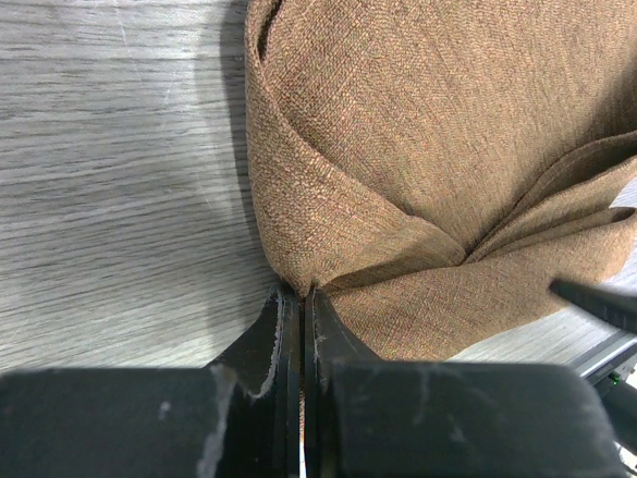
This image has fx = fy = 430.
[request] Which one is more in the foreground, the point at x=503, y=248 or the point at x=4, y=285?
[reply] point at x=4, y=285
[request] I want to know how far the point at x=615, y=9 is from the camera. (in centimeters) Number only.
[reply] 19
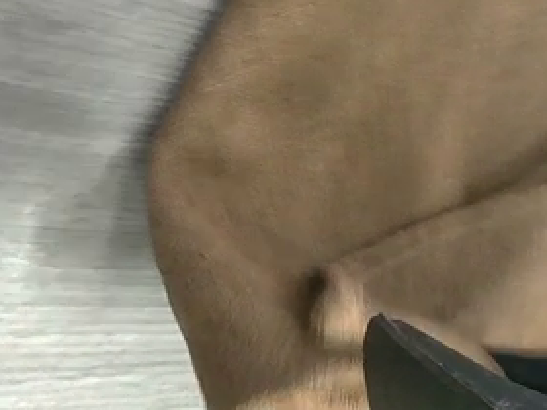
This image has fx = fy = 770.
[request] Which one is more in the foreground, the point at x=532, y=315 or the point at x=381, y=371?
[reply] point at x=381, y=371
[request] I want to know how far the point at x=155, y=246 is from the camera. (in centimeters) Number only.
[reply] 19
